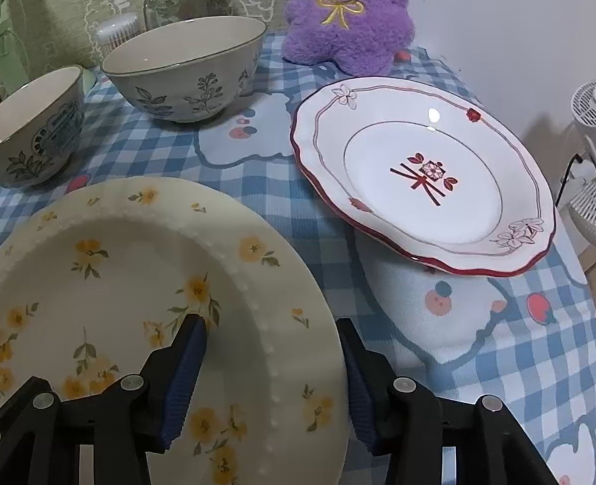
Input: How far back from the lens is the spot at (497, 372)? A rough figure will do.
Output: About 12 centimetres.
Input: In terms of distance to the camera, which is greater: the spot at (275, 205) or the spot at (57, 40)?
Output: The spot at (57, 40).
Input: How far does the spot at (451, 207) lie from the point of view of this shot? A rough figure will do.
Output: About 18 centimetres.
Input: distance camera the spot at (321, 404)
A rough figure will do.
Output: About 9 centimetres.
